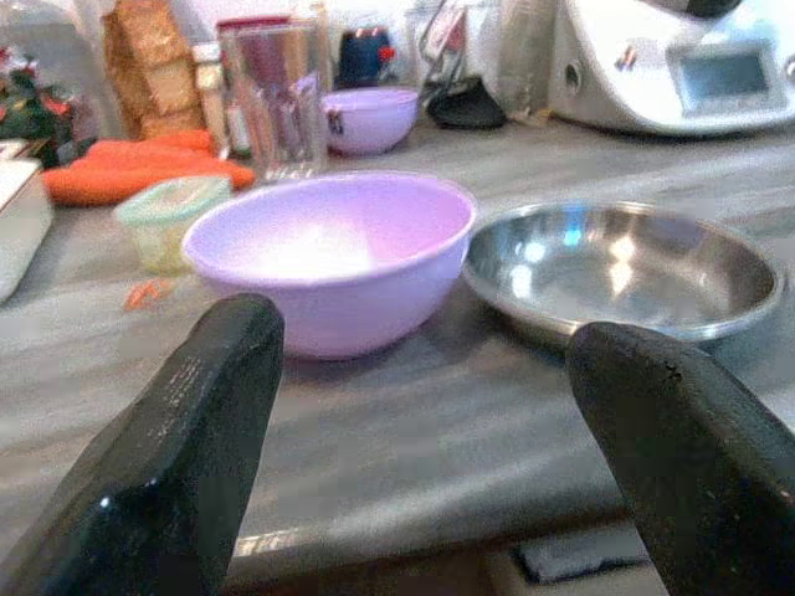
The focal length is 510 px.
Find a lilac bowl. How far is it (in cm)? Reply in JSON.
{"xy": [354, 253], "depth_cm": 30.8}
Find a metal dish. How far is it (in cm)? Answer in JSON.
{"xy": [562, 267], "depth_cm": 30.2}
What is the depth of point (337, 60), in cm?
69.6
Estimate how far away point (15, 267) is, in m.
0.335
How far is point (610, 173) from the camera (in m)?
0.486
